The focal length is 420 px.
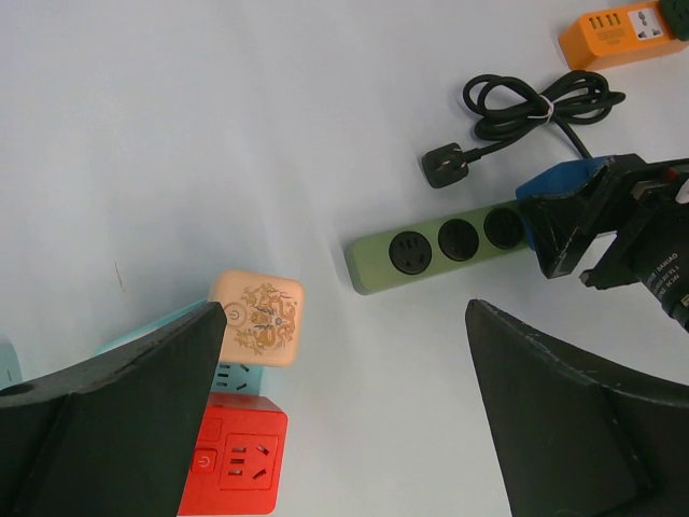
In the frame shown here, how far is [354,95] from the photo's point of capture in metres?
0.395

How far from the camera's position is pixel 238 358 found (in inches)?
9.92

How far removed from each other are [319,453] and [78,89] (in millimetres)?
361

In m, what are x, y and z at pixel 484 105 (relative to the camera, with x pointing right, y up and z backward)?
(0.130, 0.148, -0.396)

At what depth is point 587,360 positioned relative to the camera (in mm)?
90

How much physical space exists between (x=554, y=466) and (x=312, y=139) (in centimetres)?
33.9

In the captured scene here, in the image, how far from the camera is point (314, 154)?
37.8cm

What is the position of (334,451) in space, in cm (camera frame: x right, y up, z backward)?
(-1.1, -15.3, -33.9)

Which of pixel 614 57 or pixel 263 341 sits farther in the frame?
pixel 614 57

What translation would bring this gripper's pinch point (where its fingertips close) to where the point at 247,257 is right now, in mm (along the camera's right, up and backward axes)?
(-83, 21, -202)

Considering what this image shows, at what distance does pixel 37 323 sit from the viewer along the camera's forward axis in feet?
1.031

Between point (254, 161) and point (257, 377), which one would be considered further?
point (254, 161)

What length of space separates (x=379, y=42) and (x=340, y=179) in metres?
0.149

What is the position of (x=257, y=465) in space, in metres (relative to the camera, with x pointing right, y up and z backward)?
(-0.053, -0.120, -0.247)

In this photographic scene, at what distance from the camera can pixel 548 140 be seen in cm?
42.6

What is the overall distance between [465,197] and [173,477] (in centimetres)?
35.0

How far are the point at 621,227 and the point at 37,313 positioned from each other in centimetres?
42.0

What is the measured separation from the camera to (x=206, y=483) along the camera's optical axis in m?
0.235

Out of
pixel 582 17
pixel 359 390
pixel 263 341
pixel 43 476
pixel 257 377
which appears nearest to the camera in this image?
pixel 43 476

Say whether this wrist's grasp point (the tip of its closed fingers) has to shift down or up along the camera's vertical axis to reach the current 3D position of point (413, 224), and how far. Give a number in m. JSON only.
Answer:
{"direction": "up", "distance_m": 0.049}

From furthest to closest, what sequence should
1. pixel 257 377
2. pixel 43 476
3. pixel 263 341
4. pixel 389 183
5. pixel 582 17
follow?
pixel 582 17 > pixel 389 183 > pixel 257 377 > pixel 263 341 > pixel 43 476

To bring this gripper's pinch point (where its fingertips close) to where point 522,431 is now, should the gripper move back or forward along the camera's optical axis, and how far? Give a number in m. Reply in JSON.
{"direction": "back", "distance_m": 0.047}

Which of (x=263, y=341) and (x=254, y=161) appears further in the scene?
(x=254, y=161)

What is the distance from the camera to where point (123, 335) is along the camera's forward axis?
0.321m

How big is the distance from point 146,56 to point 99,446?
38.2 centimetres

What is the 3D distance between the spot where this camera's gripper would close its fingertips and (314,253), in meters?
0.216

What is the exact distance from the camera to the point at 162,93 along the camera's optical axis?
36.1 cm
